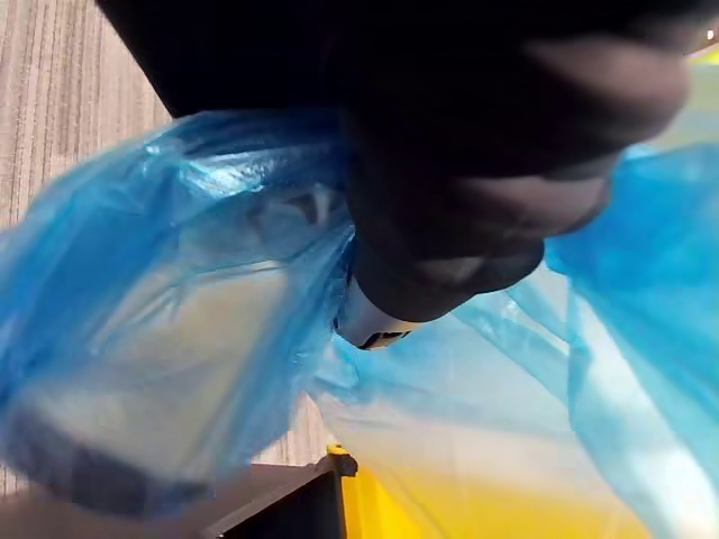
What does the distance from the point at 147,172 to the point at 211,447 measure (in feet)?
0.379

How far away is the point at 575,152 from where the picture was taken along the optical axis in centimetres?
4.9

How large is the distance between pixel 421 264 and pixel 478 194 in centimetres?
2.2

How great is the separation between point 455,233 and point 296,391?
0.384 ft

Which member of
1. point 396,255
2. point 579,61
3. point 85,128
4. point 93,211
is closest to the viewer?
point 579,61

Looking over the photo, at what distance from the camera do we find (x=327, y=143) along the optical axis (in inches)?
3.60

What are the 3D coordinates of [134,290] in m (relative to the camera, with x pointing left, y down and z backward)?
(0.089, 0.004, -0.131)

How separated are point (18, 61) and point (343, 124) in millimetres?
743

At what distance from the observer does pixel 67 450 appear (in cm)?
13.7

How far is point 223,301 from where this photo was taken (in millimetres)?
129

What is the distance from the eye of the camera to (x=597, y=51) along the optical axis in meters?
0.040

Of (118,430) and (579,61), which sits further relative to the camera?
(118,430)

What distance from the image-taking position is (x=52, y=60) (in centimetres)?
53.1

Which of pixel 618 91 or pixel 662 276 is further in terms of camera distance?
pixel 662 276

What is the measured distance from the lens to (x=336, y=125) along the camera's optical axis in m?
0.091

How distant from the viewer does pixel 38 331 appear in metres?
0.126

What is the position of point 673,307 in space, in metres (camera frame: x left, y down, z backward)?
(-0.131, 0.012, -0.145)

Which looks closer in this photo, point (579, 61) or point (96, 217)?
point (579, 61)

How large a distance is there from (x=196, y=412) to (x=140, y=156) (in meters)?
0.103

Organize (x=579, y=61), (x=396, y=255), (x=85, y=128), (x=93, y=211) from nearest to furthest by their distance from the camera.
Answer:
(x=579, y=61), (x=396, y=255), (x=93, y=211), (x=85, y=128)

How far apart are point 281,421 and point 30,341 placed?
0.333 feet

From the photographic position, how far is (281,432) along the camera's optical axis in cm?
16.5

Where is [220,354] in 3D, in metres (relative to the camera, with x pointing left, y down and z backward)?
(0.060, 0.030, -0.138)
